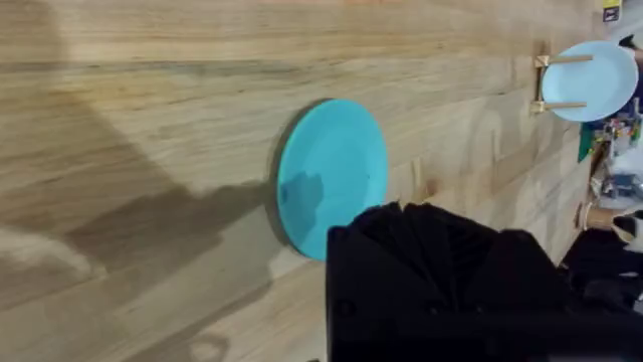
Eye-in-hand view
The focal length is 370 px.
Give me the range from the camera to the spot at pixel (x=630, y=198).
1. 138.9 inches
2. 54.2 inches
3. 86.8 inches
3.
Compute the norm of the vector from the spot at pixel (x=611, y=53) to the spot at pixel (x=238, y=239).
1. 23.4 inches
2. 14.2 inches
1.
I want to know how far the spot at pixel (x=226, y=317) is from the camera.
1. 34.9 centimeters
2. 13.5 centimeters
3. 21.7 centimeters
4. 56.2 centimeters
3.
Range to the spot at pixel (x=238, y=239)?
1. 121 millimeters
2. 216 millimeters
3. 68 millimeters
2.
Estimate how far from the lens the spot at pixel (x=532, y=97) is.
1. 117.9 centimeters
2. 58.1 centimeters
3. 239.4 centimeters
2.
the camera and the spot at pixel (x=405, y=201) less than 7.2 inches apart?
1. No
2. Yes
1.
